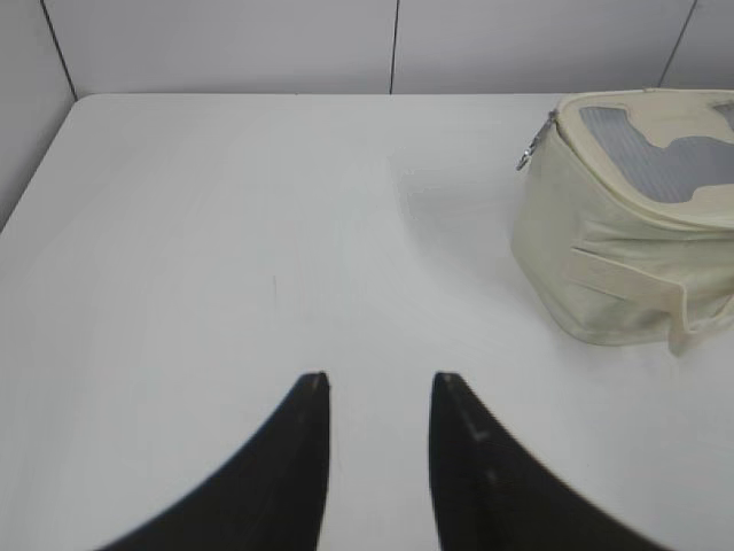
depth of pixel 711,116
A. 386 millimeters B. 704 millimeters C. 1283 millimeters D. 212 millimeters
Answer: A. 386 millimeters
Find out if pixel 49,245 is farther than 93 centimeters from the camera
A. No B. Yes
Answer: A. No
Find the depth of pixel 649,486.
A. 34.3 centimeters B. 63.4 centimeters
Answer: A. 34.3 centimeters
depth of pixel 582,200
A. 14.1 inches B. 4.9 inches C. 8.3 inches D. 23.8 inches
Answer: A. 14.1 inches
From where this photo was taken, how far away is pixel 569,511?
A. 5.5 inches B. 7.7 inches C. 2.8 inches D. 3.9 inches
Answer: C. 2.8 inches
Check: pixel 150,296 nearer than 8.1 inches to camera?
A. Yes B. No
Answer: B. No
